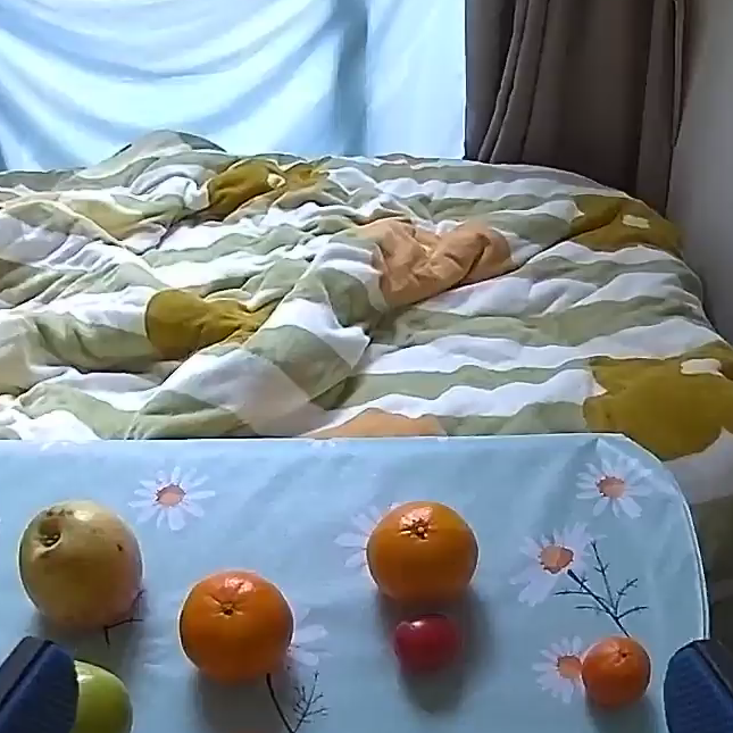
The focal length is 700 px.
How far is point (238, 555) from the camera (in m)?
0.407
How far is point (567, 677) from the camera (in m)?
0.345
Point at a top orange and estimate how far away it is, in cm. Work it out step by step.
Position in the image: (418, 554)
Edges: (366, 552), (476, 552)
Apparent size = 476 - 366 = 110 px
Physical size ≈ 5.8 cm
Distance from the camera = focal length · physical size / apparent size = 700 · 5.8 / 110 = 36.9 cm
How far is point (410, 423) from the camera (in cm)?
70.9
